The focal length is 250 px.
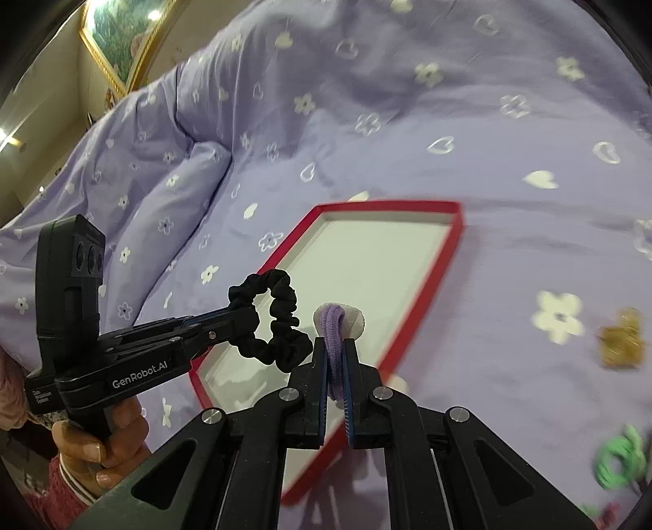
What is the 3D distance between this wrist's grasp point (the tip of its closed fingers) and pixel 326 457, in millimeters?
78

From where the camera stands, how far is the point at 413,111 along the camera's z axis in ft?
1.035

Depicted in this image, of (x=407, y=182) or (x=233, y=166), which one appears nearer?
(x=407, y=182)

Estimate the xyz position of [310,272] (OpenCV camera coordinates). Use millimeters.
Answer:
(-24, -9, 298)

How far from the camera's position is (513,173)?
20.0 cm

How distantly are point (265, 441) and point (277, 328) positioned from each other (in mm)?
140

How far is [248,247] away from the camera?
0.398 m

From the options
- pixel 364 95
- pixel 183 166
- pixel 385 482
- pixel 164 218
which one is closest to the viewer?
pixel 385 482

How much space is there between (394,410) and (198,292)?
16.74 inches

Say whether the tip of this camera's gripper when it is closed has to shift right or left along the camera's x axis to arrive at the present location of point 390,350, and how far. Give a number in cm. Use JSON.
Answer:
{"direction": "right", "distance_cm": 3.8}

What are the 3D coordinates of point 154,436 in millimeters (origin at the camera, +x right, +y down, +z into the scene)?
(-256, 227, 241)

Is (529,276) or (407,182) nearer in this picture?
(529,276)

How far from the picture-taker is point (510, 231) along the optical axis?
17.9cm

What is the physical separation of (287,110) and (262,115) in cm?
8.5

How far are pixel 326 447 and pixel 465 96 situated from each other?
0.445m

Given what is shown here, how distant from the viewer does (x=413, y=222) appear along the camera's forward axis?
0.258 metres

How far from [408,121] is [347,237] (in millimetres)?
222

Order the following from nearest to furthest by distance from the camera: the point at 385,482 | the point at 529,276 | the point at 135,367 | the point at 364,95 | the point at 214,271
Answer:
1. the point at 135,367
2. the point at 385,482
3. the point at 529,276
4. the point at 364,95
5. the point at 214,271

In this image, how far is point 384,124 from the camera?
346 mm

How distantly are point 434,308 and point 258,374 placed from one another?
0.581ft

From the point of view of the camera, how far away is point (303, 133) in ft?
1.403

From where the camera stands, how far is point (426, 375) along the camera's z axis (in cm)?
15.5

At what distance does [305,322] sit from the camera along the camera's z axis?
0.814 feet

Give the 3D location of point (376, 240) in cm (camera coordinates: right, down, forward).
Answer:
(5.0, -4.4, 27.3)

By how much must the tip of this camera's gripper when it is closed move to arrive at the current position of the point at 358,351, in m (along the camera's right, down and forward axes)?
(0.021, 0.021, 0.068)

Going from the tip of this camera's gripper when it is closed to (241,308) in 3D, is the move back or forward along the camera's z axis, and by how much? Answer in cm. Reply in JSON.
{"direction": "forward", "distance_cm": 4.8}

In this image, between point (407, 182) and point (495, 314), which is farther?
point (407, 182)
